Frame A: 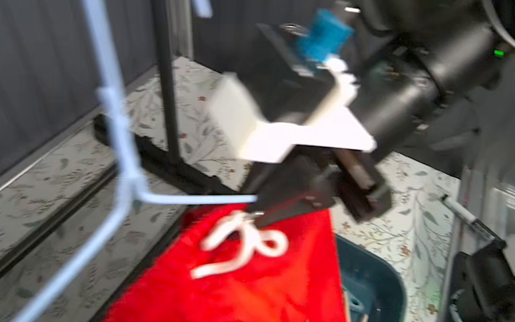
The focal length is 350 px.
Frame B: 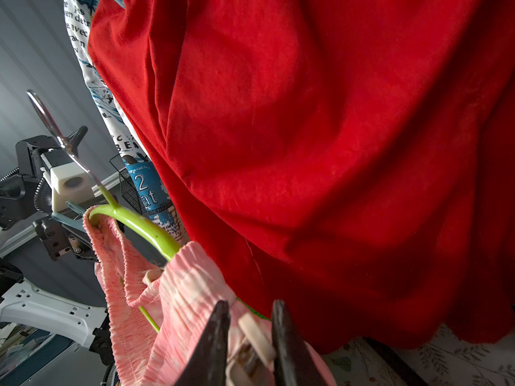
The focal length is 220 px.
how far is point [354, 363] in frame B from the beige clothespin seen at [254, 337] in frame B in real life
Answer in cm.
Roughly 37.8 cm
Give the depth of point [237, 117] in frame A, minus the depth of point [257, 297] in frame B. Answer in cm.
-14.7 cm
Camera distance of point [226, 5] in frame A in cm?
Roughly 79.0 cm
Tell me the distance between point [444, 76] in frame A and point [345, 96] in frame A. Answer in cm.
Roughly 8.8 cm
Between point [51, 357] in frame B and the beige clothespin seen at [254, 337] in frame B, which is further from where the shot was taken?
Point [51, 357] in frame B
